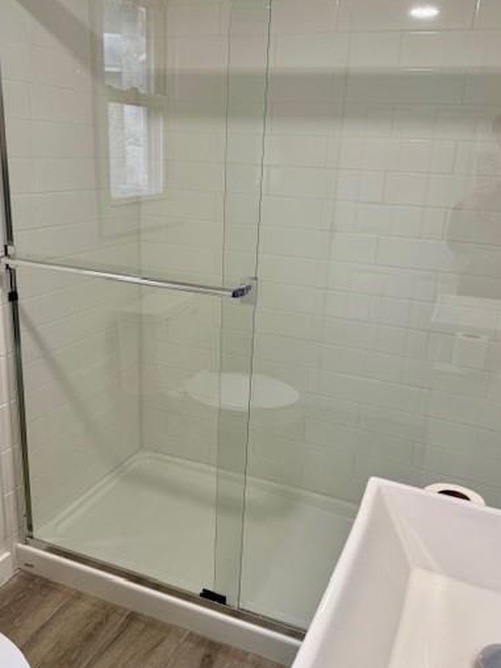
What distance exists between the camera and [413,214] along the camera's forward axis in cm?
208

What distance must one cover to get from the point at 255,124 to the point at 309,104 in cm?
25

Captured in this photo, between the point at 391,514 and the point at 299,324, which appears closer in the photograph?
the point at 391,514

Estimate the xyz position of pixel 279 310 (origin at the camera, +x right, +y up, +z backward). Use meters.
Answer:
(0.11, 0.09, -2.29)

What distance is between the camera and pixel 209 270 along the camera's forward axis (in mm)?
2074

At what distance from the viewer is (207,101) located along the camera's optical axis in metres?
2.22

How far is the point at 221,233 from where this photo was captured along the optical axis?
222cm

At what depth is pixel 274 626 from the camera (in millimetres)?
1751

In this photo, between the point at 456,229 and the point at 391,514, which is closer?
the point at 391,514

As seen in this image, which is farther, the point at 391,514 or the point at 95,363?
the point at 95,363

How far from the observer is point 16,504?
200 cm

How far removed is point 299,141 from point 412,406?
3.42 ft

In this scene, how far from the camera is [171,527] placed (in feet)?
7.15

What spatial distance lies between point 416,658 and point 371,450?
4.64ft

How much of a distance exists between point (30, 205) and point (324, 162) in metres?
1.02

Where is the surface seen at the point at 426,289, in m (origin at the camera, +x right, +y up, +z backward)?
(0.61, 0.15, -2.09)

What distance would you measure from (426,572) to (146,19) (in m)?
2.03

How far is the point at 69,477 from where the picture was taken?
2.22 metres

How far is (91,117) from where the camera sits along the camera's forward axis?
208cm

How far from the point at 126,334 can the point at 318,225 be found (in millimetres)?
852

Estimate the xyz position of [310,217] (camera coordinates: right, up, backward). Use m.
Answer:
(0.22, 0.43, -2.21)
